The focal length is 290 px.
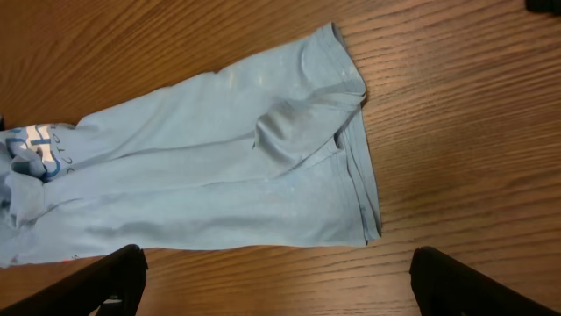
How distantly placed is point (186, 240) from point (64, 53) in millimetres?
311

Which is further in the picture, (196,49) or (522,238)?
(196,49)

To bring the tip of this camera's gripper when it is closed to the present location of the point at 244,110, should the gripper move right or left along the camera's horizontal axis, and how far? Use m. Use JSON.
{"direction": "left", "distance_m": 0.035}

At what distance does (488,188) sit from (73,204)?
50.4 cm

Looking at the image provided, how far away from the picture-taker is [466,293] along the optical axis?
6.8cm

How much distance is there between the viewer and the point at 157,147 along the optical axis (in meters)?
0.35

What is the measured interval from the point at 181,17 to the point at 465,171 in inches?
12.70

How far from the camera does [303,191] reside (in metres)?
0.29

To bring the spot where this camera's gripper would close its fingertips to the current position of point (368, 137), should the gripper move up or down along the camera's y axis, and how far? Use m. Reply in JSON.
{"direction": "up", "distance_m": 0.052}

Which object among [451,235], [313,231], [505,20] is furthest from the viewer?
[313,231]

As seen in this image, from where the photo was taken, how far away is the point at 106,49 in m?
0.36

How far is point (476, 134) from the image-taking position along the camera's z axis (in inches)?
8.99

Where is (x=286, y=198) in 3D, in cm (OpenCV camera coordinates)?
(0.9, 4.4, 29.6)

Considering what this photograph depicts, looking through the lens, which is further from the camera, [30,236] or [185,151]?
[30,236]

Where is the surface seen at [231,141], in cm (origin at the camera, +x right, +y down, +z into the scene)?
(-5.0, -1.6, 30.9)

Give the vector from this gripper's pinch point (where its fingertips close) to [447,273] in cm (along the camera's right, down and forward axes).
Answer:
(4.6, -0.4, -1.9)

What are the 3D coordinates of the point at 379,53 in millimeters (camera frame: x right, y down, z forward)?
(89, -90, 248)

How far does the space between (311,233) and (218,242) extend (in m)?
0.11

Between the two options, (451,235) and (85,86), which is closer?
(451,235)

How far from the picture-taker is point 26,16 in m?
0.41

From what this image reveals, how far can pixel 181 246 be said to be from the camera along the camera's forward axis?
335 mm

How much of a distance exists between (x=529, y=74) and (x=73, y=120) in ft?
1.70

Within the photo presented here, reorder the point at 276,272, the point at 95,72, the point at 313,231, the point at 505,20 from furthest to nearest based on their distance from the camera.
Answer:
1. the point at 95,72
2. the point at 276,272
3. the point at 313,231
4. the point at 505,20

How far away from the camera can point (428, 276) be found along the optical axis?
0.278 feet

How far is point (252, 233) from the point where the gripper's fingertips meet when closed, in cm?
22.3

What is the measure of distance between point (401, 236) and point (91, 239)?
41.1cm

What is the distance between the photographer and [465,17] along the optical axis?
22.1cm
